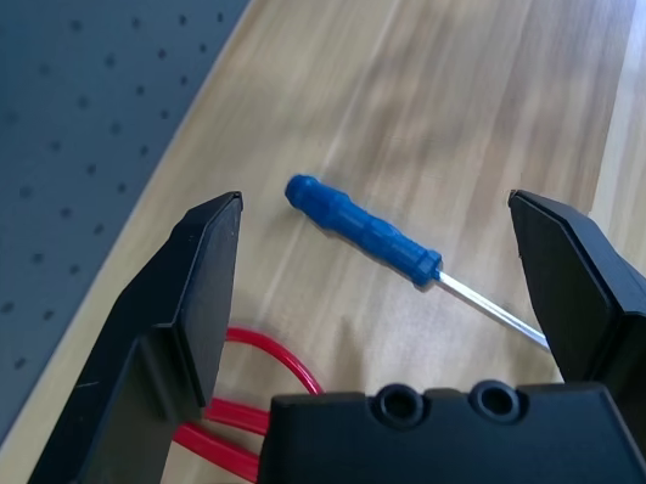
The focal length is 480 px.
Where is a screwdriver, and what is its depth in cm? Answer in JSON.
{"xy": [325, 204], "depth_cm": 23.6}
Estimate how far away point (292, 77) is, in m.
0.291
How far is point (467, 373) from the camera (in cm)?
21.7
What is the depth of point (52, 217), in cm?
21.8
